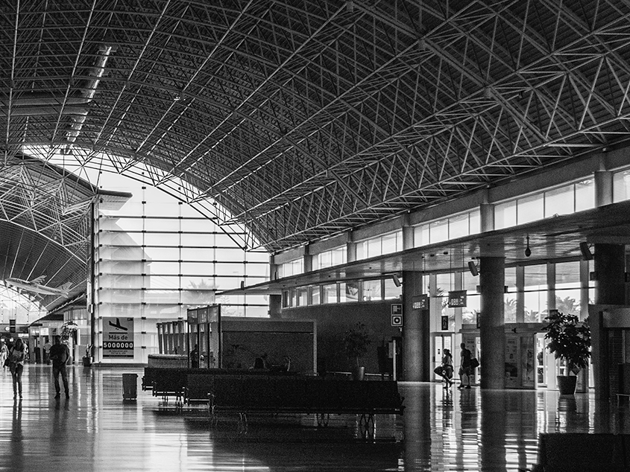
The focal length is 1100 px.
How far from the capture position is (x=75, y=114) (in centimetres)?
6576

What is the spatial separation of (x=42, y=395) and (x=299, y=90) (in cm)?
2064

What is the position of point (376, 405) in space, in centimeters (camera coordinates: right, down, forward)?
(118, 325, 2119)

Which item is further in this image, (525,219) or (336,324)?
(336,324)

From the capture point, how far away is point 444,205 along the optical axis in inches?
2113

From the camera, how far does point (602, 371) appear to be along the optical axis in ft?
119

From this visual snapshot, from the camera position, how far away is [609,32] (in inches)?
1210

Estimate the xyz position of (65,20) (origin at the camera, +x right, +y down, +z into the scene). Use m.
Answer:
(-10.53, -9.13, 46.15)

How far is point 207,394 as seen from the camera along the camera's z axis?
25.6 meters

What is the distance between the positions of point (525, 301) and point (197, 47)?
2034 centimetres

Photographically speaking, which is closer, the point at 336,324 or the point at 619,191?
the point at 619,191

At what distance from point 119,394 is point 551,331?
1567 cm

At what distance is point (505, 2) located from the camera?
108 feet

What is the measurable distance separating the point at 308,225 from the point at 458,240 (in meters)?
28.2

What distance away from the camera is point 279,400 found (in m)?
21.4

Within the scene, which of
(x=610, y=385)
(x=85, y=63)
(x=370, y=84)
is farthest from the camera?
(x=85, y=63)

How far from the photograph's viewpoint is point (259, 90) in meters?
51.0

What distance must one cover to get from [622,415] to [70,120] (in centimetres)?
4876

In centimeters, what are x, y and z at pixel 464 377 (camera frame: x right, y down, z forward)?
(667, 628, 4931)

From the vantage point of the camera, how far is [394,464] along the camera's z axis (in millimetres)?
15697

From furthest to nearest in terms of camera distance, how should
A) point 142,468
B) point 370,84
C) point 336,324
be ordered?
1. point 336,324
2. point 370,84
3. point 142,468

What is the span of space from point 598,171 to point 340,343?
81.2ft

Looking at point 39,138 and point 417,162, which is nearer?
point 417,162
